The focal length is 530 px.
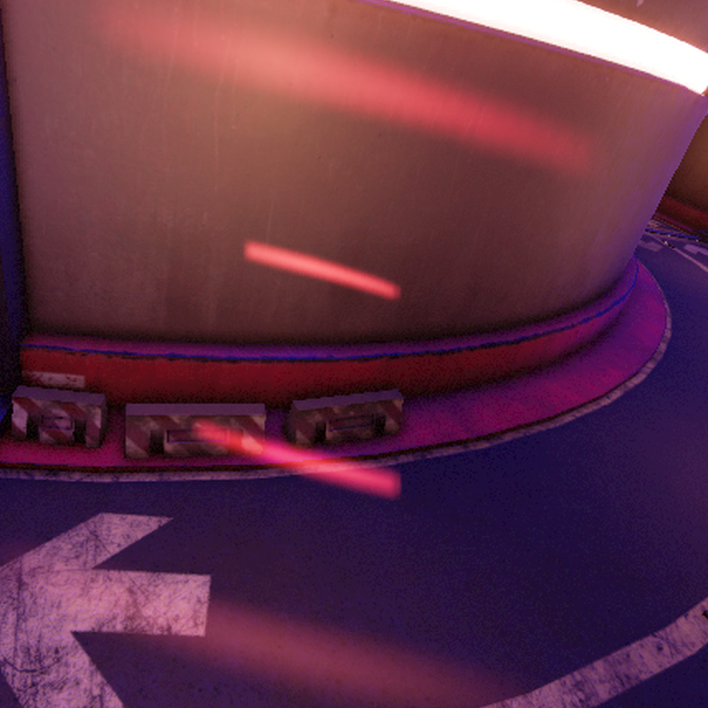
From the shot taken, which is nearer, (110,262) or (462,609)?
(462,609)

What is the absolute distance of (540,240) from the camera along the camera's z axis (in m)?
13.4

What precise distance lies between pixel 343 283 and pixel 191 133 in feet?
13.5

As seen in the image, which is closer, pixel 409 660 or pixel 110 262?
pixel 409 660

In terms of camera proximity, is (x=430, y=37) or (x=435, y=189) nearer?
(x=430, y=37)

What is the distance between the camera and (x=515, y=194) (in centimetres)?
1194

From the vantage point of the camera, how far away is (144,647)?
667 cm

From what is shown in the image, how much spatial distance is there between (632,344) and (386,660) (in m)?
15.6

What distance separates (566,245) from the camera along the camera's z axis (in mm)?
14324

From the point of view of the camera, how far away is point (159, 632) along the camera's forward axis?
688 centimetres

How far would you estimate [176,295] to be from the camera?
389 inches

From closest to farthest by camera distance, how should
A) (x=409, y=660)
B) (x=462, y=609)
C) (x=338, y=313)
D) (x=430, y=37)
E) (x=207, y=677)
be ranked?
(x=207, y=677), (x=409, y=660), (x=462, y=609), (x=430, y=37), (x=338, y=313)

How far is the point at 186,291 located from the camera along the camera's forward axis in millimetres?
9894

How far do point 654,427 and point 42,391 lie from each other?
14.7 meters

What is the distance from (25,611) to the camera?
665 cm

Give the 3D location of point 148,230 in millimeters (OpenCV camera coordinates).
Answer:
(-3664, -2185, 9075)

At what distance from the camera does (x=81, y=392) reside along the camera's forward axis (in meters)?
9.00

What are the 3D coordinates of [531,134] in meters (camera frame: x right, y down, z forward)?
(3.62, -4.53, 11.24)

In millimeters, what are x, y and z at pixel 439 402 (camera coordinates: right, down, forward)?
(2018, 1179, 13101)

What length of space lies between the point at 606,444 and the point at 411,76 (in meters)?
9.68

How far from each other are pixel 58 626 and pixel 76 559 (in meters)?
1.00

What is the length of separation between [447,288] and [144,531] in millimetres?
8160

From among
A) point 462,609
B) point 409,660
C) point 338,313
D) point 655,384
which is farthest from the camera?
point 655,384
